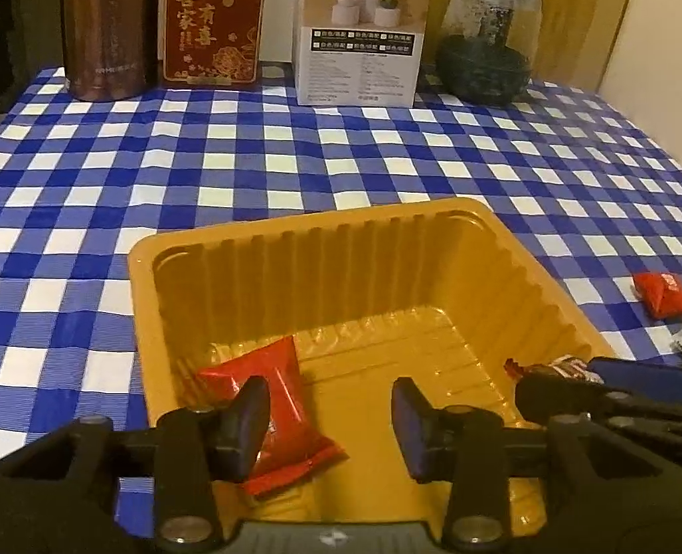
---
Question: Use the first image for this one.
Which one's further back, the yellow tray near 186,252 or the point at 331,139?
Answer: point at 331,139

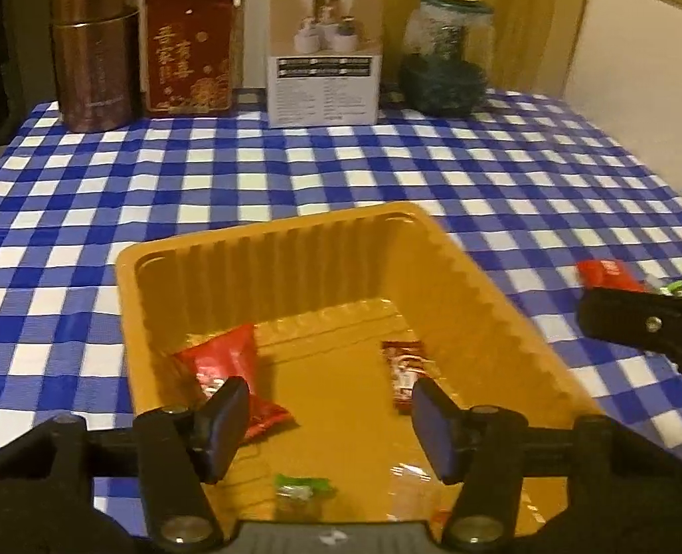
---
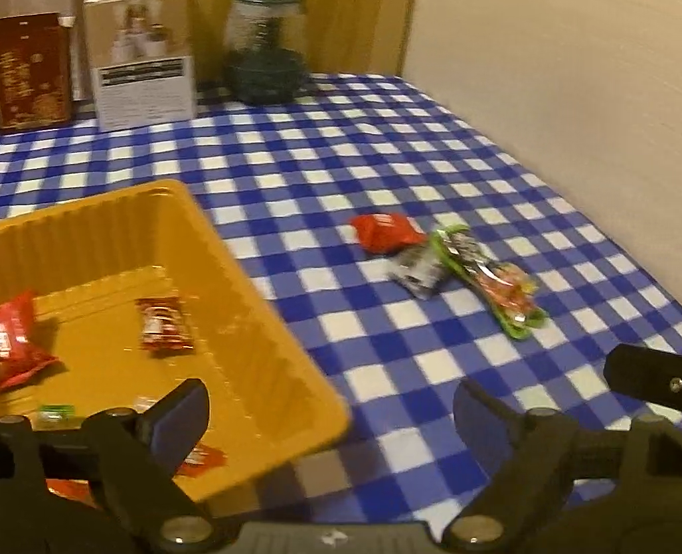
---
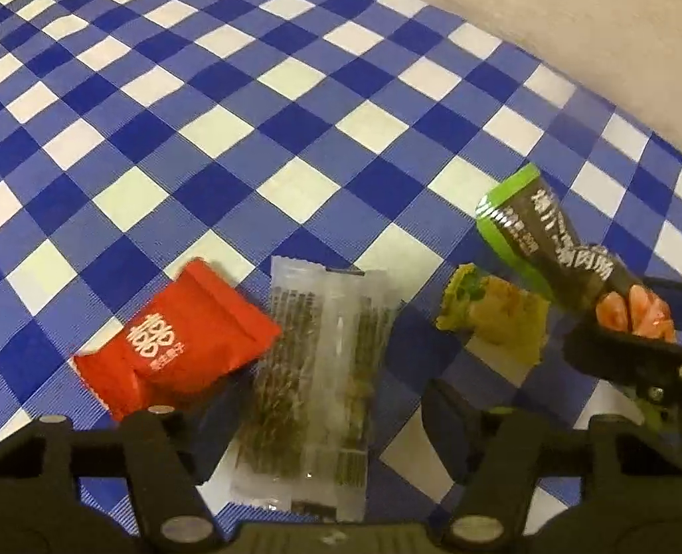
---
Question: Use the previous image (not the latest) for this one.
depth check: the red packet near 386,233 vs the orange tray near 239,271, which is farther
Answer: red packet

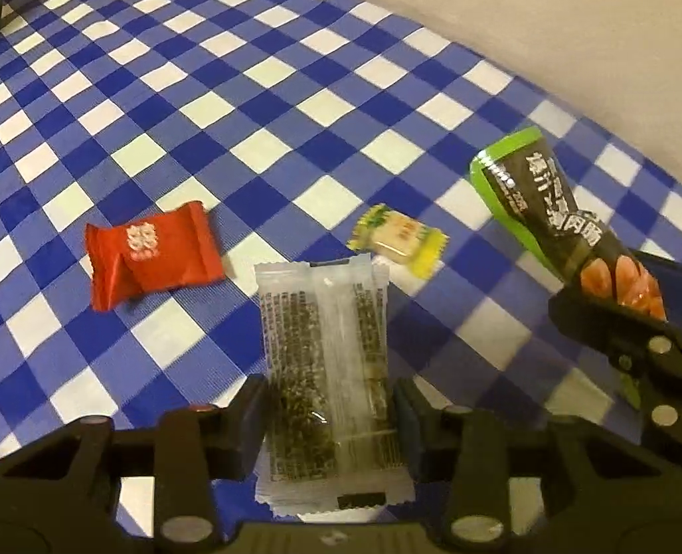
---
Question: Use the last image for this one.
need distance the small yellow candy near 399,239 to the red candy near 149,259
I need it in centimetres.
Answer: 12.2

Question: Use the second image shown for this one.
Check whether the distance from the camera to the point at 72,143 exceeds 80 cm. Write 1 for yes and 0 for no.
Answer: 0

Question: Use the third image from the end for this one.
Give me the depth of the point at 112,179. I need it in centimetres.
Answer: 50.4

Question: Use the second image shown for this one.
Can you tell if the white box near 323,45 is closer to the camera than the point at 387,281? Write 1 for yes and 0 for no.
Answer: 0

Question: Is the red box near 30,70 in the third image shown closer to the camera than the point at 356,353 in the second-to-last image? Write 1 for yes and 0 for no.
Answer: 0

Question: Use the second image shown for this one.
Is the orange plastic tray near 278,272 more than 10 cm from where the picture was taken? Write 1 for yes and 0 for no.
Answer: 1

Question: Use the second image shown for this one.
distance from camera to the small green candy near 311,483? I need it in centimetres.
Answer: 23.8

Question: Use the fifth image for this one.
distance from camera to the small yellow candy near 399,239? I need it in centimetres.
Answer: 24.5

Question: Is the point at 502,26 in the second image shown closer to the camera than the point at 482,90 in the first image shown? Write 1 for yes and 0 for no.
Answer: 0

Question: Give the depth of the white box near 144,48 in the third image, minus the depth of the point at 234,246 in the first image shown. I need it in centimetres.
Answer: 29.0

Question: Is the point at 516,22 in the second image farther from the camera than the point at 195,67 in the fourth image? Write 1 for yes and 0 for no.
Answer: 1

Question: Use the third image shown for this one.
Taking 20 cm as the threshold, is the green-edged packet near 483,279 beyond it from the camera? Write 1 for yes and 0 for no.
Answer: 1

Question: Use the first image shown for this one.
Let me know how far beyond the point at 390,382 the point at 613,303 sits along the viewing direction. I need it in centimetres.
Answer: 7.2

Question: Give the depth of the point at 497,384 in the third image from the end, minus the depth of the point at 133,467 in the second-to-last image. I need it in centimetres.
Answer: 26.9

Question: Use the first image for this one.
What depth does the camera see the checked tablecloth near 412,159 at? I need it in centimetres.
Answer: 46.1

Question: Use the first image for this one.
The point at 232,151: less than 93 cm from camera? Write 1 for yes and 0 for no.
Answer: 1

